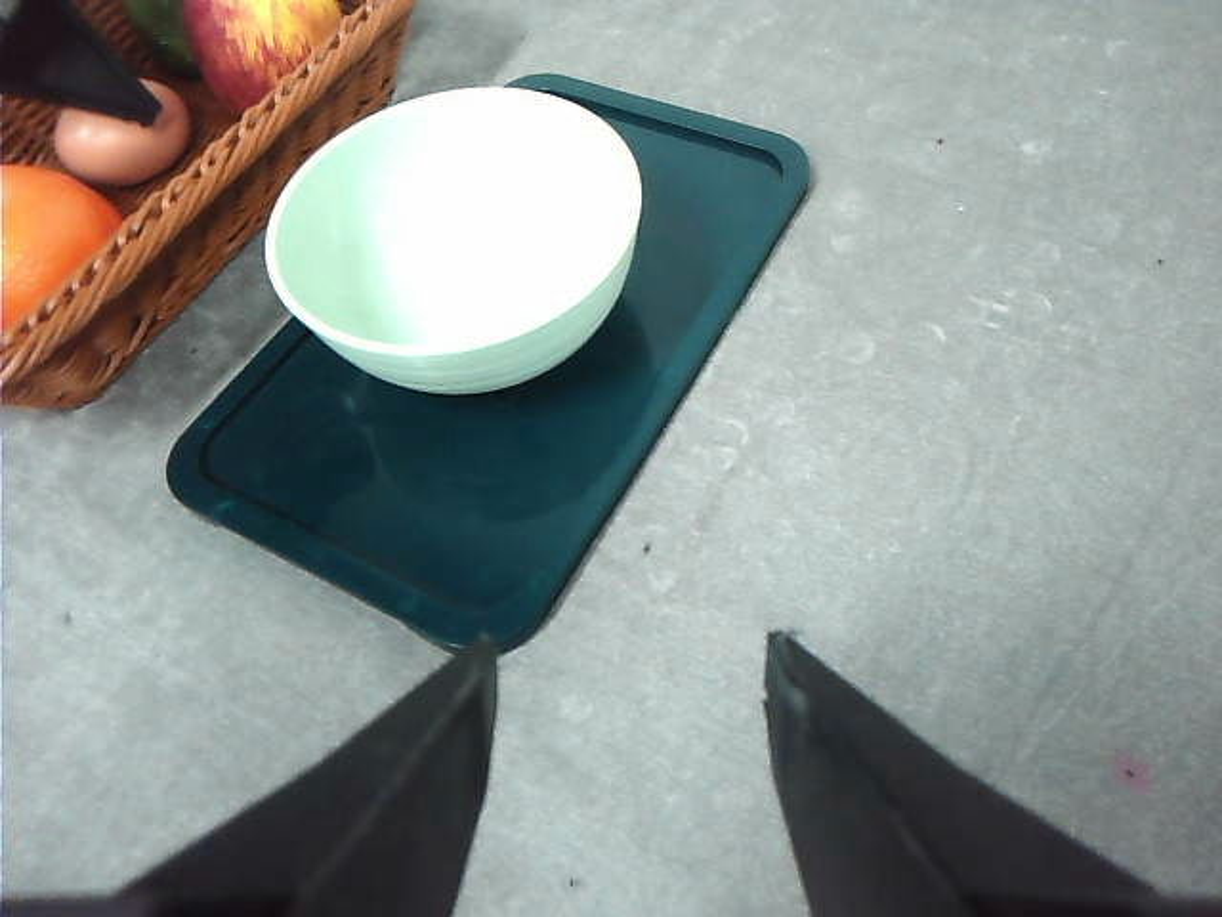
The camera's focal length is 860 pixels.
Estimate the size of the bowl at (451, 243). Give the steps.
Actual size ≈ 12.3 cm
Edge pixels: (266, 239), (634, 239)
Size in pixels = 634 - 266 = 368 px
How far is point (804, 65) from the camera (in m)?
0.430
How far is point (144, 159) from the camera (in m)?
0.377
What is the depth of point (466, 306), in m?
0.348
